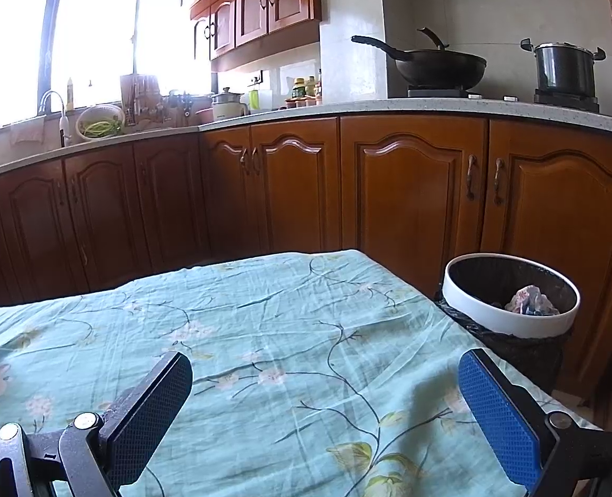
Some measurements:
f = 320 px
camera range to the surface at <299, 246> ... 1.248 meters
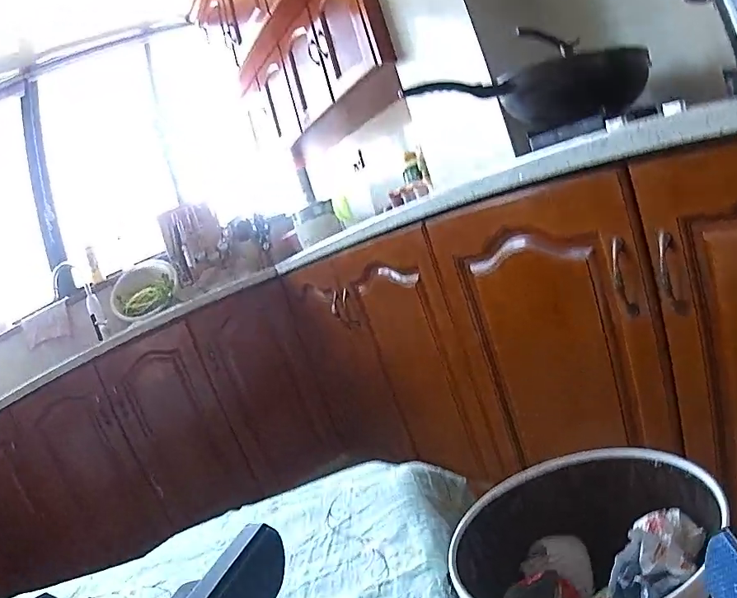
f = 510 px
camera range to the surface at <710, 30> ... 0.814 meters
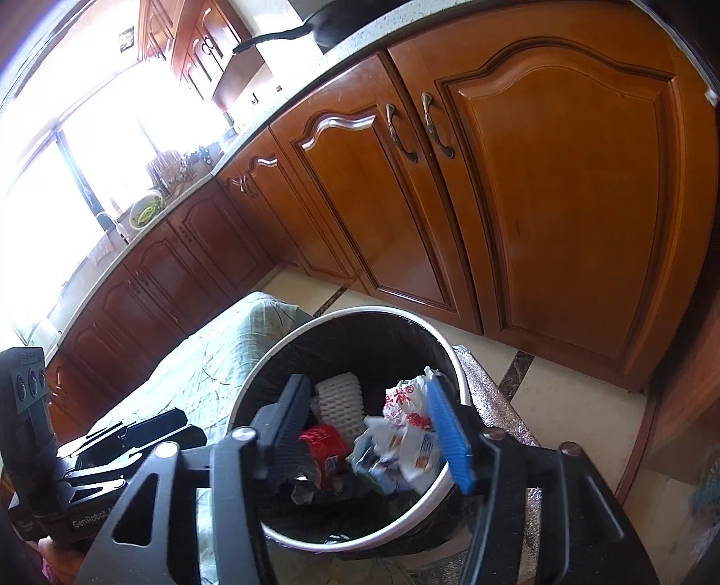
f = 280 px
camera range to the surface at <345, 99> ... 0.401 meters
